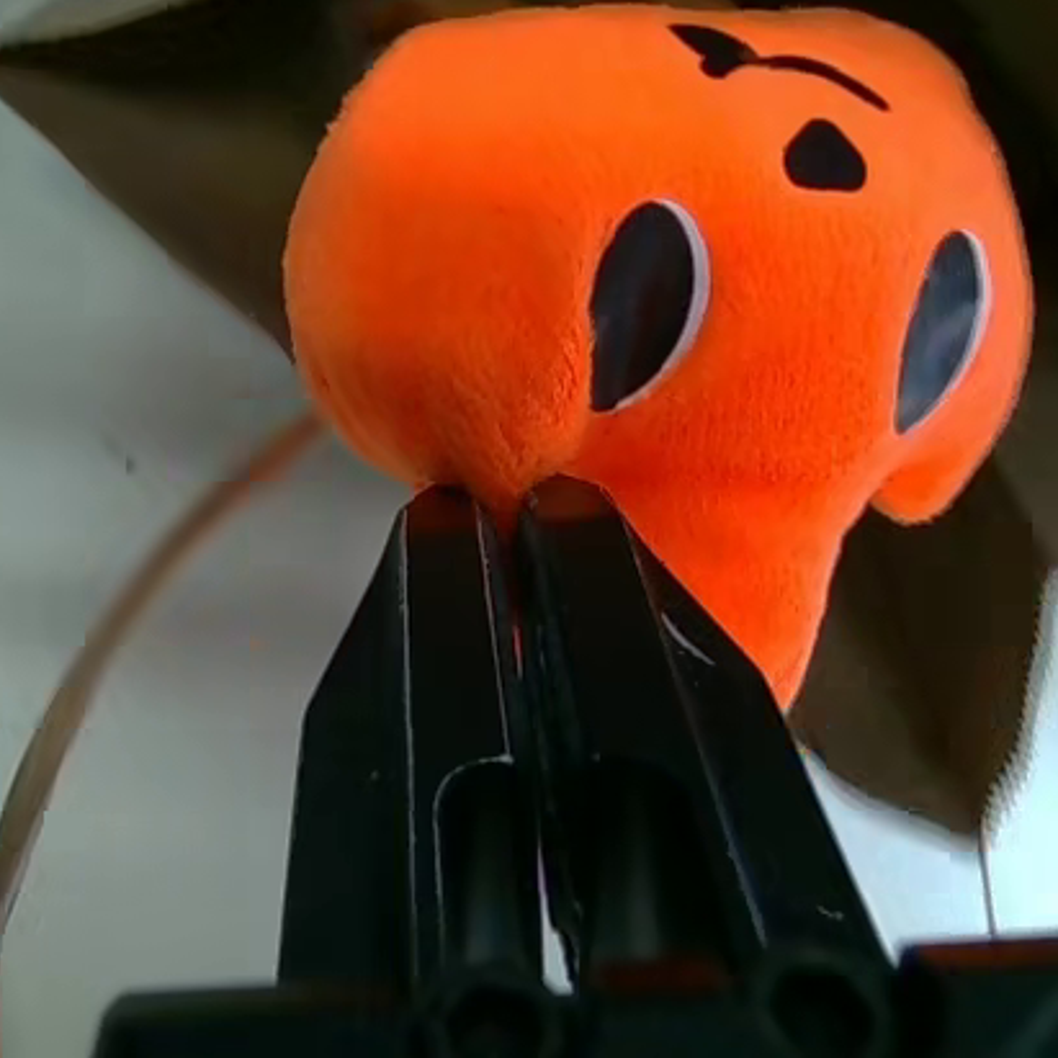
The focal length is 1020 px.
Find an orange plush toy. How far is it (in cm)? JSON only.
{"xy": [691, 261], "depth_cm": 9.6}
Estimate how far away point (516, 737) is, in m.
0.07
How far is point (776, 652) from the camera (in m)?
0.11
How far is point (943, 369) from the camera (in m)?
0.11
